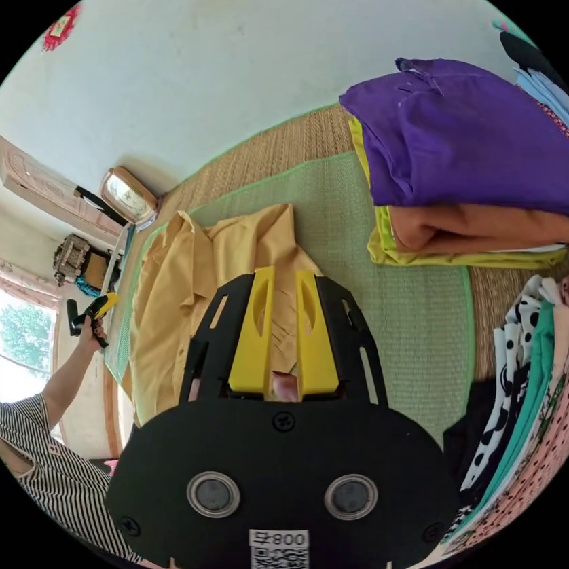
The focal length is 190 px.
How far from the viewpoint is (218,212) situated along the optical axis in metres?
0.459

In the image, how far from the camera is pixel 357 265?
247 millimetres

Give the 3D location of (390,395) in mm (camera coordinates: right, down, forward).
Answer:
(125, 133, 183)

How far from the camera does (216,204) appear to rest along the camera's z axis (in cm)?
48.0

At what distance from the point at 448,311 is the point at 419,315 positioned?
0.038 m

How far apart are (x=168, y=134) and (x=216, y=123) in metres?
0.201

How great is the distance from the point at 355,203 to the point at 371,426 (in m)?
0.299

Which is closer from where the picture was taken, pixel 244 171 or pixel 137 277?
pixel 244 171

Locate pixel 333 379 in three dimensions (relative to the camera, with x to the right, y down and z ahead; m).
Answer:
(0.017, 0.034, 0.063)

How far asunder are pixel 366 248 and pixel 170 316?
1.556 ft

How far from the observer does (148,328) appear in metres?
0.483

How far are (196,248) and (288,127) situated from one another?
16.48 inches

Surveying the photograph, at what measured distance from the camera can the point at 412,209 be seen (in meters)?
0.123

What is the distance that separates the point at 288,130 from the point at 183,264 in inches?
18.41

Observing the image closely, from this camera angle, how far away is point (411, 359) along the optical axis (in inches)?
7.24

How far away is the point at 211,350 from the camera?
0.070 m

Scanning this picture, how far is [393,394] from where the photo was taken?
18.2 cm

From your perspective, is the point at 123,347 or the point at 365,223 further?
the point at 123,347

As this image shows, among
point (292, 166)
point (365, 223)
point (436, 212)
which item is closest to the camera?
point (436, 212)

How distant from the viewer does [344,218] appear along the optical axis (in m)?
0.277

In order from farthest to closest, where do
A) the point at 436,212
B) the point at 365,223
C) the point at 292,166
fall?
the point at 292,166, the point at 365,223, the point at 436,212

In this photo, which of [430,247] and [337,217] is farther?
[337,217]

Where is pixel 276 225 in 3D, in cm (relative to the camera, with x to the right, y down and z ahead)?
(-1.5, -10.1, 31.4)
